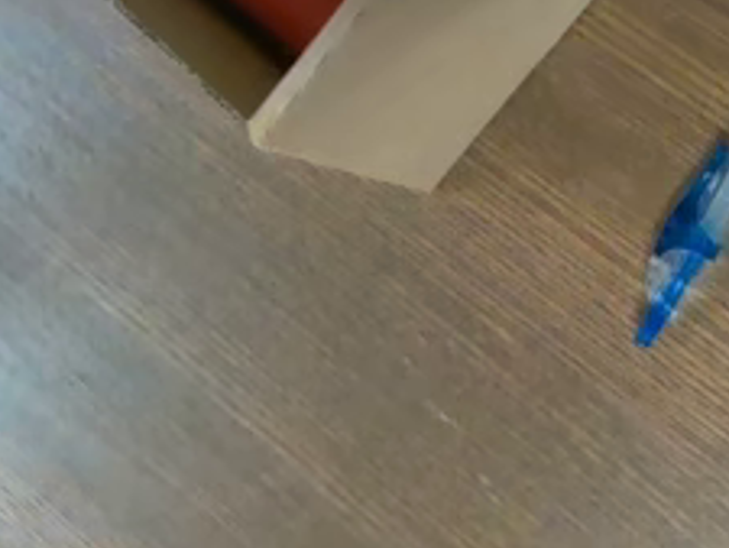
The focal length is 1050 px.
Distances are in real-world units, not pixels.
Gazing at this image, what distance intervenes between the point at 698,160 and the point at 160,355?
0.168m

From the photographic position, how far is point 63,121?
34.2cm

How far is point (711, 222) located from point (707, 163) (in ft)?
0.055

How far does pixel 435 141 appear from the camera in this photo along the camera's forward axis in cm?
26.7

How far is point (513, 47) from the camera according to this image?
25.9 centimetres

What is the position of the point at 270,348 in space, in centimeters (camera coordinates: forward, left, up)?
(31.4, 2.5, -2.2)

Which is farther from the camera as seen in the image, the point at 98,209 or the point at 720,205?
the point at 98,209

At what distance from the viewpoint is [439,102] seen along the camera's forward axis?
9.85 inches

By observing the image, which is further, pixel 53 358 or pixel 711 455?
pixel 53 358

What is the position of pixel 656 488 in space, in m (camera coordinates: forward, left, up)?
(0.270, -0.077, -0.057)

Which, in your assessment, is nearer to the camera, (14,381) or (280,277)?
(280,277)

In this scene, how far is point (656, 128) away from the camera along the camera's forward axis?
0.887 feet

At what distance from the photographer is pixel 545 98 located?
282mm

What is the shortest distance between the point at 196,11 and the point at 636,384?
14.4 centimetres

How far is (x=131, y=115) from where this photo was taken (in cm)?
33.3

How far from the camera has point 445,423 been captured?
29.3cm

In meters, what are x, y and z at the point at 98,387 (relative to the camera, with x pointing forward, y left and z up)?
(0.337, 0.078, -0.034)

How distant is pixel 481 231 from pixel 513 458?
0.063m

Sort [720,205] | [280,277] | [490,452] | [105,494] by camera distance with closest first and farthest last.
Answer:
[720,205] < [490,452] < [280,277] < [105,494]

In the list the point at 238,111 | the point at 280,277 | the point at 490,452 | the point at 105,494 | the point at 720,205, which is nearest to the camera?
the point at 238,111

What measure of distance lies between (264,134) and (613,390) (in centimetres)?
12.6

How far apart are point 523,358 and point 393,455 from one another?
0.154 feet

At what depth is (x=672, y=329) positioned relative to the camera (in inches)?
10.55
